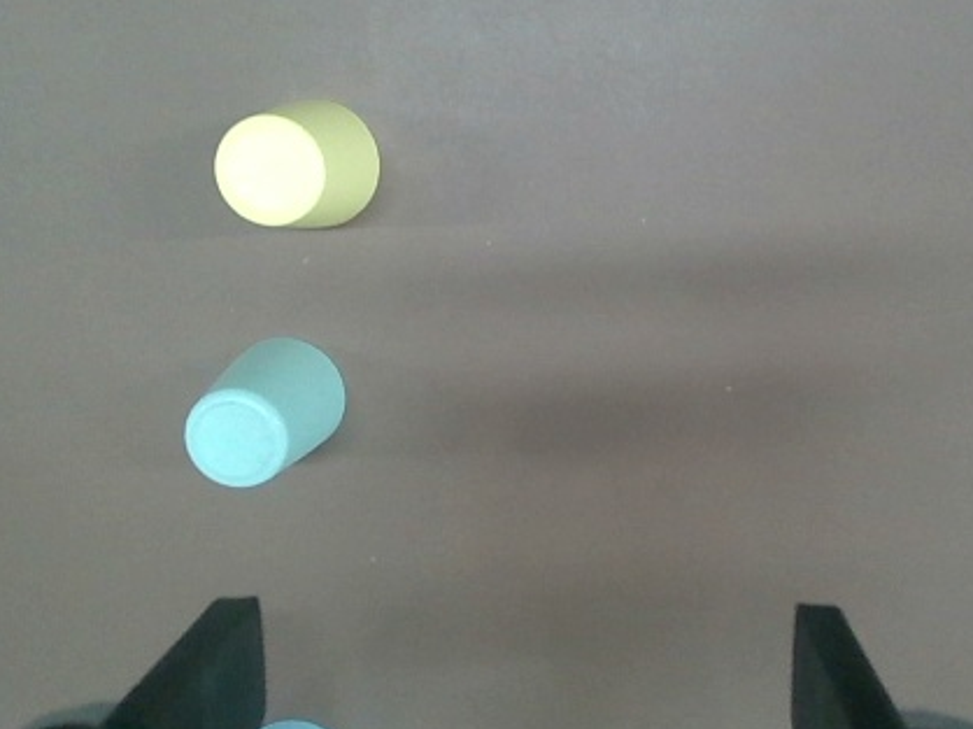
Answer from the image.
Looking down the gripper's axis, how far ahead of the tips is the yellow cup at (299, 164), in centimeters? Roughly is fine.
31
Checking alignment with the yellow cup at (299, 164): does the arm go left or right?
left
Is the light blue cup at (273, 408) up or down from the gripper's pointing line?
down
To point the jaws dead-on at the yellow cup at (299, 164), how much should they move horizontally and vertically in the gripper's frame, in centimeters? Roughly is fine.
left 14; up 9
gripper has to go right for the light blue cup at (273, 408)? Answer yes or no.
No.
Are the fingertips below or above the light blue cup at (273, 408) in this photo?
Below.
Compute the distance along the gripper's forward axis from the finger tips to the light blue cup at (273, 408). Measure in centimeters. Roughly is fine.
32
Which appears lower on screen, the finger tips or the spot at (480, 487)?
The finger tips.
